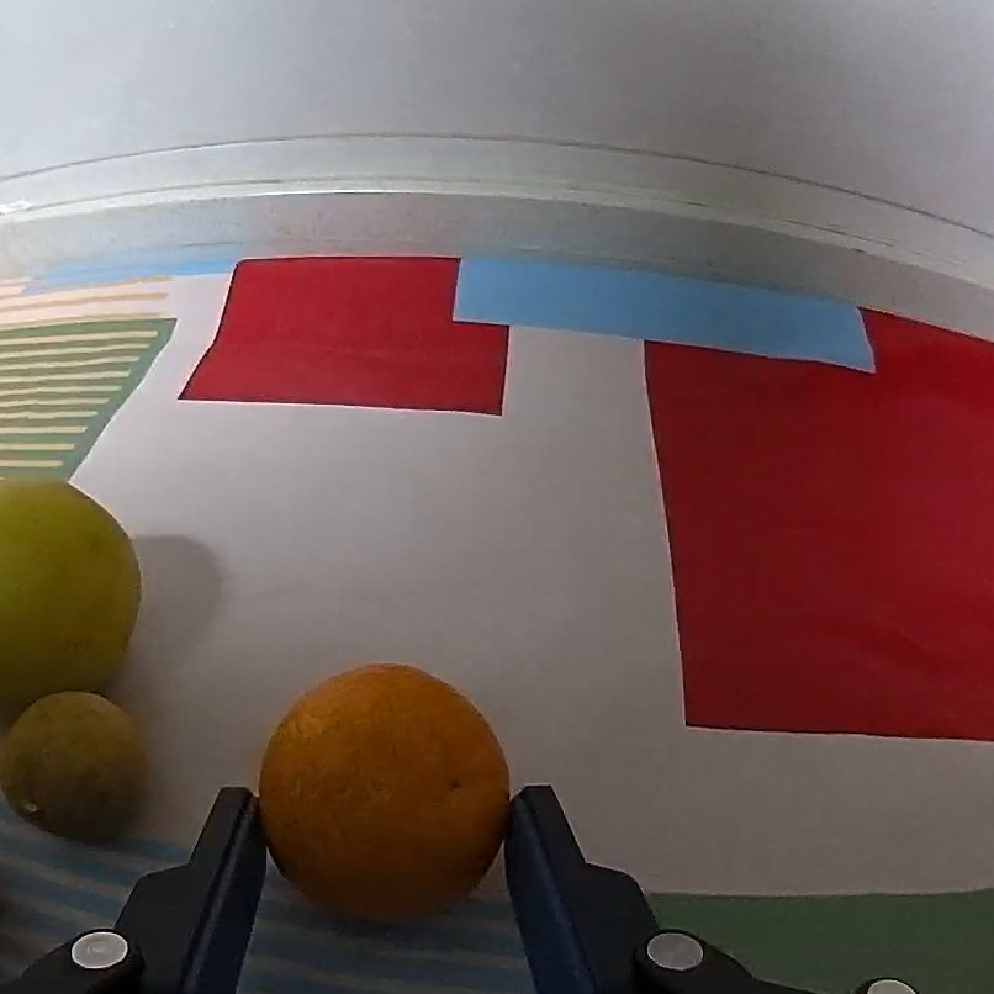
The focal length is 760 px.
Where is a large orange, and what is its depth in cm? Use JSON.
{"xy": [387, 791], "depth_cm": 10.8}
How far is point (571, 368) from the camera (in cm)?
23.6
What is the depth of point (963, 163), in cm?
20.1
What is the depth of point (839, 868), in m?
0.123
